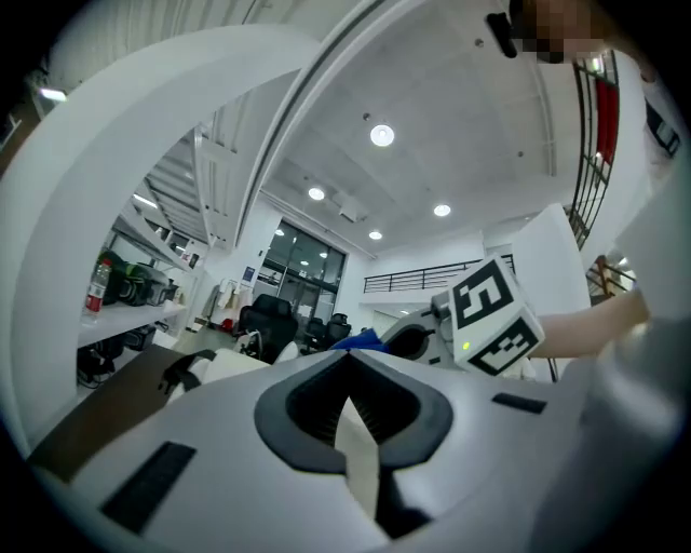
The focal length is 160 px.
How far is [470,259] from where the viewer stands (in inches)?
183.09

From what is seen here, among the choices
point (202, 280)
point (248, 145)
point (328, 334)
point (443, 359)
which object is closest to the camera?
point (443, 359)

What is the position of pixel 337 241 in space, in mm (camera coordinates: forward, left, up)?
(7161, 375, 1305)

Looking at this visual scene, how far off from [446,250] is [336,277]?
15.183 feet

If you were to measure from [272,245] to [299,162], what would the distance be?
313.1 centimetres

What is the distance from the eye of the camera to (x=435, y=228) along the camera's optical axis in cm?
610.1

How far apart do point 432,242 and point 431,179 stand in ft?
8.278

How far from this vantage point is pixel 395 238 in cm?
728.0

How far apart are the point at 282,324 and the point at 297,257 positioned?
518.4 centimetres

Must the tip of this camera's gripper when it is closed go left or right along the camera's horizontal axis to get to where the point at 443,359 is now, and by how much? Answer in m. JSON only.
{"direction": "right", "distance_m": 0.087}

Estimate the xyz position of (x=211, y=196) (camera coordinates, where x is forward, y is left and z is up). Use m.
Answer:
(2.361, 2.511, 1.392)

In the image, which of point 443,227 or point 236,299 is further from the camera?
point 443,227

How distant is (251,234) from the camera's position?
5.010 m

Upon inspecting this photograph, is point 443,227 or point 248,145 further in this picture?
point 443,227

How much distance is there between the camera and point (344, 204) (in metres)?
5.609

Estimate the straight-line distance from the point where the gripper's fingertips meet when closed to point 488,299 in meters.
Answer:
0.108

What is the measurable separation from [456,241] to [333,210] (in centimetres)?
487.6

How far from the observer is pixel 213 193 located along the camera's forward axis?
230.1cm

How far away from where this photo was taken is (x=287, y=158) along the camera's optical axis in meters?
4.807

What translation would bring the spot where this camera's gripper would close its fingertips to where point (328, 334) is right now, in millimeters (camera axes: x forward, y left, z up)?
(2141, 254, -869)

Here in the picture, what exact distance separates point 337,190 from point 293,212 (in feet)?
6.152

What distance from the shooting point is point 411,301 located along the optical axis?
559.6 cm

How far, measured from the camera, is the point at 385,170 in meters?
4.679

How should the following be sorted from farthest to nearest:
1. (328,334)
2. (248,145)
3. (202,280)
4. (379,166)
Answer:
(379,166) > (202,280) > (328,334) > (248,145)

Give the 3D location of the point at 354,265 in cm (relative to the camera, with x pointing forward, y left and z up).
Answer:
(752.9, -41.2, 25.5)

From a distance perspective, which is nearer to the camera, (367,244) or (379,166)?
(379,166)

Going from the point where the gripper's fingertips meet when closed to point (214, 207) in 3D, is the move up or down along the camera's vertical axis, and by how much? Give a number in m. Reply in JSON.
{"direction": "up", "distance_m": 1.356}
